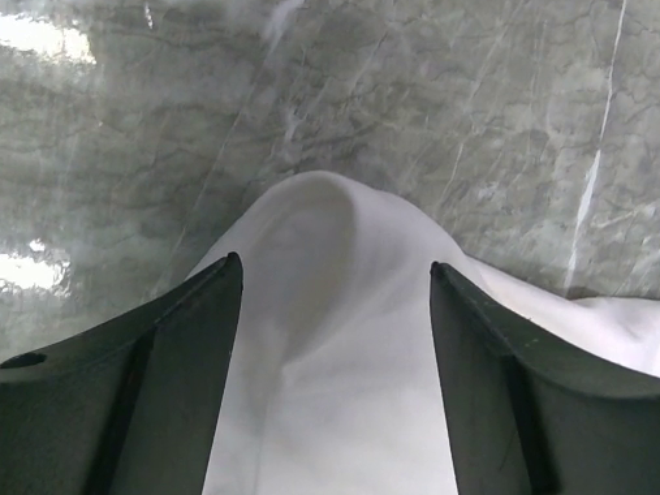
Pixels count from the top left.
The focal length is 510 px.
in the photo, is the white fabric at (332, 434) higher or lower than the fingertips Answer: Lower.
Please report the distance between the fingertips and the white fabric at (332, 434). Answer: Approximately 8.2cm.
